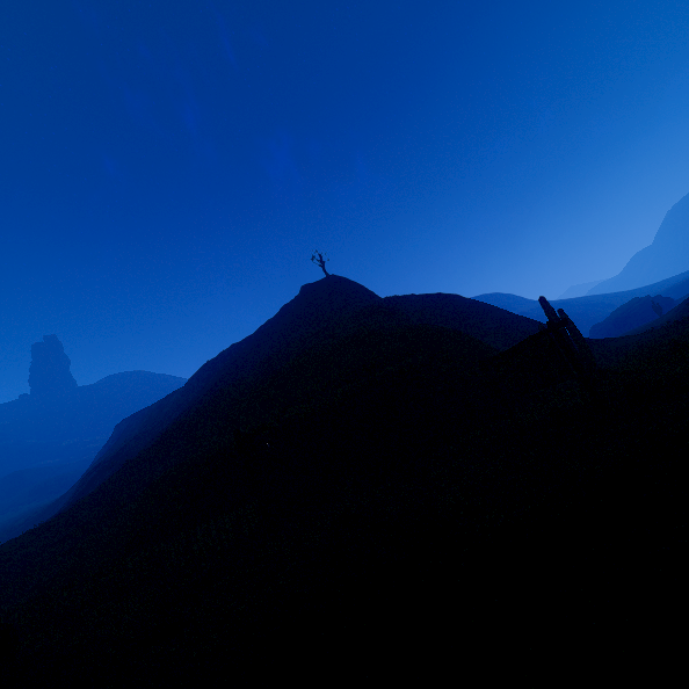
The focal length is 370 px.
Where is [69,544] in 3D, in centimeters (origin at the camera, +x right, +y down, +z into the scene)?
(-1554, 1127, 2052)

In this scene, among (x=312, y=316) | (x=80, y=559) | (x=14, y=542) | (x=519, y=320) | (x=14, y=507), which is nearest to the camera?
(x=80, y=559)

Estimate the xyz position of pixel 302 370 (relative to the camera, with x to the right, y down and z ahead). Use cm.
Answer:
(-227, 138, 1970)

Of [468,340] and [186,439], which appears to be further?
[186,439]

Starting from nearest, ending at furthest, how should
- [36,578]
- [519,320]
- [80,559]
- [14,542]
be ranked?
1. [80,559]
2. [36,578]
3. [14,542]
4. [519,320]

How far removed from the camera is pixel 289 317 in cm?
4294

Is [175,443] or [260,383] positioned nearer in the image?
[260,383]

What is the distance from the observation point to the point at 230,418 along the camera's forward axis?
854 inches

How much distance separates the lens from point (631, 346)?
24.9m

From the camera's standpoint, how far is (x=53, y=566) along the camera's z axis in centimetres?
1889

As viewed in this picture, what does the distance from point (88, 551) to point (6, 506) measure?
3487 inches

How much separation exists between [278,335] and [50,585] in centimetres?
2796

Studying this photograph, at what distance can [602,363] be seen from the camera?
2106 cm

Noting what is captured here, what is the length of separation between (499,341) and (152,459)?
1101 inches

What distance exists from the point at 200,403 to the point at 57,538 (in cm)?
1488

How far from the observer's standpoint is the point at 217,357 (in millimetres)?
52375

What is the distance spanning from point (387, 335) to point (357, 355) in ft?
7.01

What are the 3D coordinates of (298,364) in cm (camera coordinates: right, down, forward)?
(-257, 112, 2055)

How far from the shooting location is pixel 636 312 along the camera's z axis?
73.5m

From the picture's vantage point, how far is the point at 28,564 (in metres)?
19.8

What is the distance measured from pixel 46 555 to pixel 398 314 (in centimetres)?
2634

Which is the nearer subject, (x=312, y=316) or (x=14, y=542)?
(x=14, y=542)

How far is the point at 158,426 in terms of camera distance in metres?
47.9
